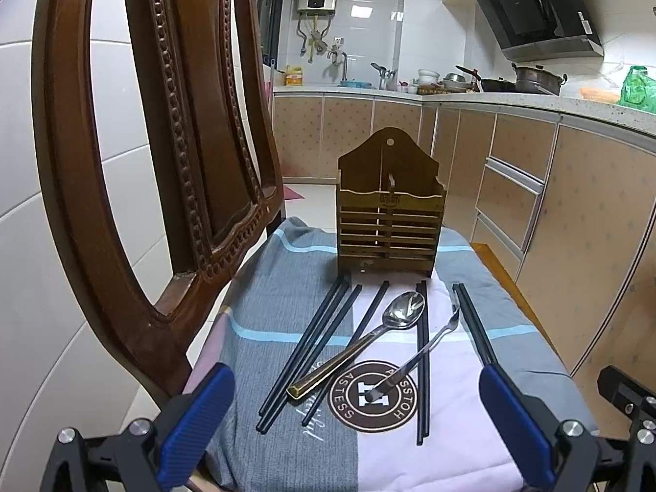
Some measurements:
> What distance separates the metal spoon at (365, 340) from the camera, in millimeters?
Close to 308 millimeters.
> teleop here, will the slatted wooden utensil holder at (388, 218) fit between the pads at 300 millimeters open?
yep
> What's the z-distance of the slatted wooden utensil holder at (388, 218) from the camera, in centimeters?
Its depth is about 38.1 centimeters.
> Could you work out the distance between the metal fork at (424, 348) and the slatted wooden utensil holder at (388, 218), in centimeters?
~17.1 centimeters
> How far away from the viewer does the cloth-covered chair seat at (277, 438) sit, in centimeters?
I'd estimate 21.5 centimeters.
